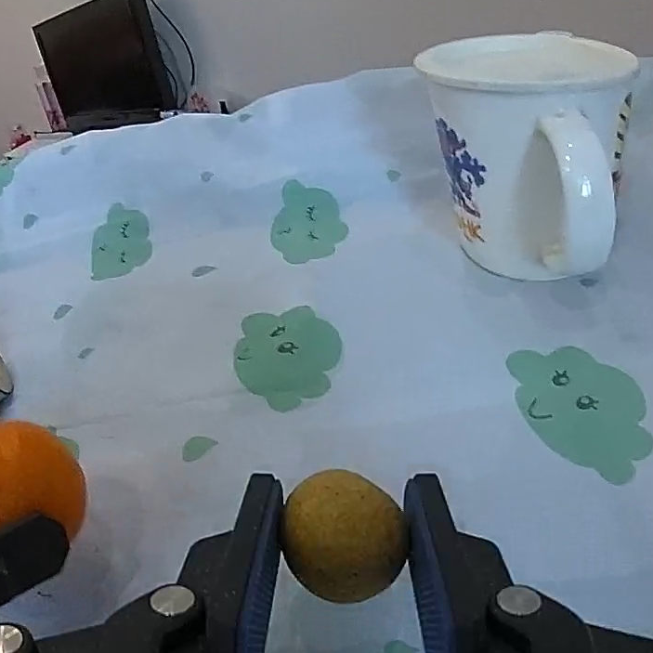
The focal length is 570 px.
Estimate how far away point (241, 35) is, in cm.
145.2
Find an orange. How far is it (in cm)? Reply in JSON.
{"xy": [14, 469], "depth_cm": 13.5}
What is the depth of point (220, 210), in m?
0.334
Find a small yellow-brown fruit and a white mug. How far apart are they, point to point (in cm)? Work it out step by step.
Small yellow-brown fruit: at (344, 537), depth ≈ 10.3 cm
White mug: at (529, 113), depth ≈ 19.0 cm
Gap across the image ≈ 14.0 cm
Depth gap = 19.0 − 10.3 = 8.7 cm
Distance = √(gap across the image² + depth gap²) = √(14.0² + 8.7²) = 16.5 cm
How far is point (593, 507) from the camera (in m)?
0.153
